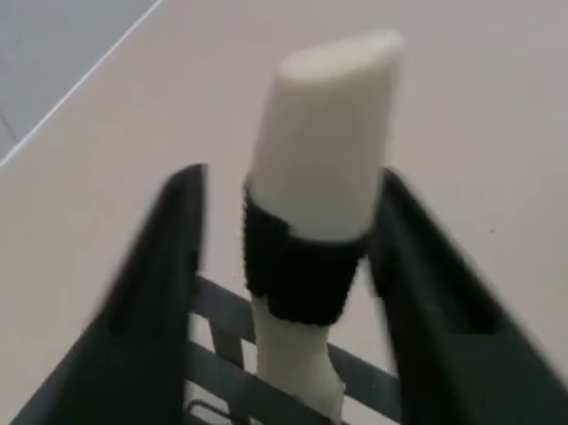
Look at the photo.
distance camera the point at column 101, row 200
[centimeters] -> 52.8 centimeters.
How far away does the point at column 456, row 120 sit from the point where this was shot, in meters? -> 0.548 meters.
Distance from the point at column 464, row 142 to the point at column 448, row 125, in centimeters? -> 2.7 centimeters.
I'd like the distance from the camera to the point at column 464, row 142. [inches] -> 20.8 inches.
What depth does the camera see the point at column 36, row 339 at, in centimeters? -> 41.6 centimeters.
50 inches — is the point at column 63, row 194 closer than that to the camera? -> Yes.
